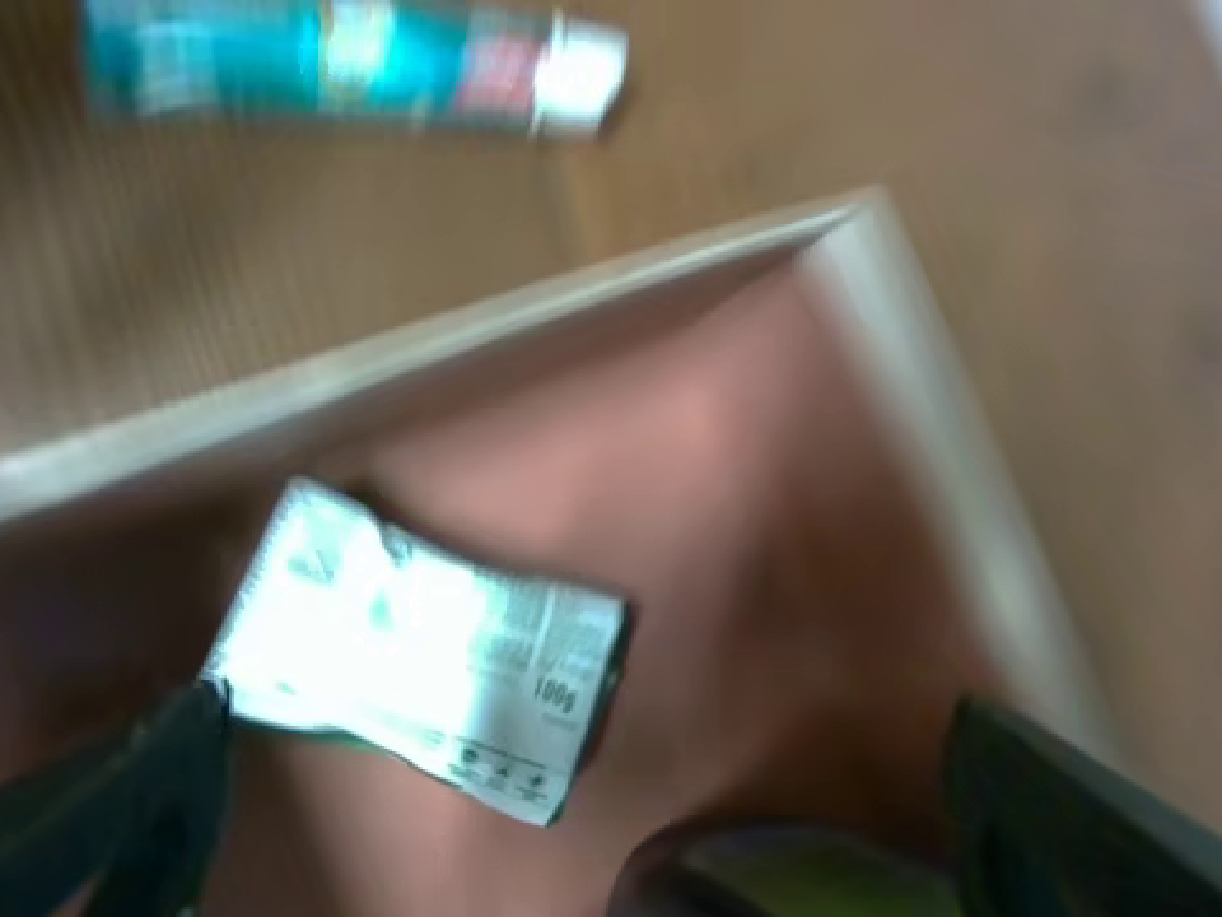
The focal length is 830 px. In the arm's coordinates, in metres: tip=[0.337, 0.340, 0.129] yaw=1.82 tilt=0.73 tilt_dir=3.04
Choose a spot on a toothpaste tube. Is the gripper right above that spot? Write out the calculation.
Toothpaste tube: at (309, 59)
Where the gripper would land: (445, 709)
Error right in the picture: about -0.045 m
Error up in the picture: about 0.166 m
Picture right, in the arm's axes = (cos(yaw), sin(yaw)) = (cos(1.82), sin(1.82)) = (-0.247, 0.969)
Picture up, in the arm's axes = (-sin(yaw), cos(yaw)) = (-0.969, -0.247)
Move = error right * picture right + error up * picture up = -0.045 * (-0.247, 0.969) + 0.166 * (-0.969, -0.247) = (-0.150, -0.085) m
Target = tip + move = (0.337, 0.340) + (-0.150, -0.085) = (0.187, 0.255) m
Length of the move = sqrt((-0.150)^2 + (-0.085)^2) = 0.172 m
Lined up (within 0.02 m)? 0.172 >= 0.02, so no
